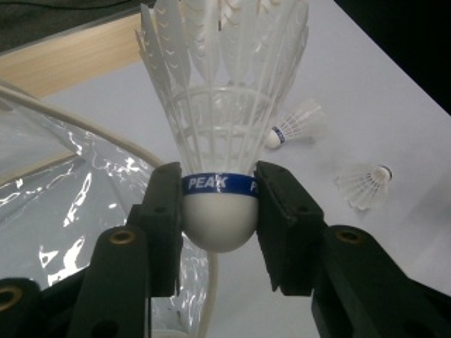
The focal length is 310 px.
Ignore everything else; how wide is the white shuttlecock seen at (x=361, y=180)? about 0.069 m
